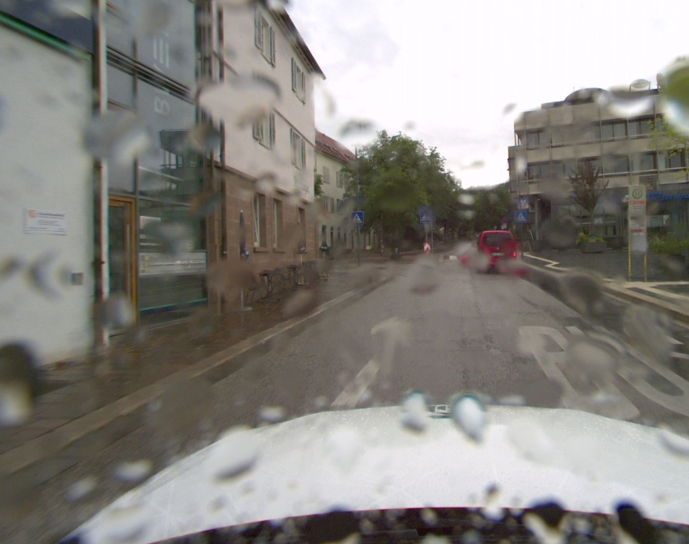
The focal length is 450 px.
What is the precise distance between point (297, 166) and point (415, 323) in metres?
10.7

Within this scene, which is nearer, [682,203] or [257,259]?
[257,259]

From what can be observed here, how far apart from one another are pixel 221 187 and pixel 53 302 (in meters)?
4.68

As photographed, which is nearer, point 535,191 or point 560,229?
point 560,229

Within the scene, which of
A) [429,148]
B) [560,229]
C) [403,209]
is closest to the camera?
[403,209]

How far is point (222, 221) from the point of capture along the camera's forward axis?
10845 millimetres

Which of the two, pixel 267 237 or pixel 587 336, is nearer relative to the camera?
pixel 587 336

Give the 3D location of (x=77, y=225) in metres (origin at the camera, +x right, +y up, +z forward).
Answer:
(-3.42, 0.64, 6.82)

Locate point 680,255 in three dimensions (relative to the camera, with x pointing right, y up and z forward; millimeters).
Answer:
(11399, 469, 13228)

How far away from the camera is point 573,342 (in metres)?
5.99

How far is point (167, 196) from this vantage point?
10.8 meters

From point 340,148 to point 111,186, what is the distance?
5370 cm

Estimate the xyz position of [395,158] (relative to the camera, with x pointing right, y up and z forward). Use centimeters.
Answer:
(568, 1200, 4745)

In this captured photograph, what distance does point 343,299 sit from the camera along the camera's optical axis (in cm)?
1151

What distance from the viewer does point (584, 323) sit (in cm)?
723

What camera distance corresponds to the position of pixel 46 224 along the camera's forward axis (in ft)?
21.2

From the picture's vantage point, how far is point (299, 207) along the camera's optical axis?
16748 millimetres

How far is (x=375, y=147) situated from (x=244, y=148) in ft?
109

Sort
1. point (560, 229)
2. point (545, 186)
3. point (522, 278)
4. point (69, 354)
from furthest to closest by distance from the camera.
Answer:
point (545, 186) → point (560, 229) → point (522, 278) → point (69, 354)

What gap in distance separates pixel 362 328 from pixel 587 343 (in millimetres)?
3681

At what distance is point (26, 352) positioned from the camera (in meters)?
6.30

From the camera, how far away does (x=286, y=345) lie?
6.79 m

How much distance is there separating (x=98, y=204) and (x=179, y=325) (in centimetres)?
304
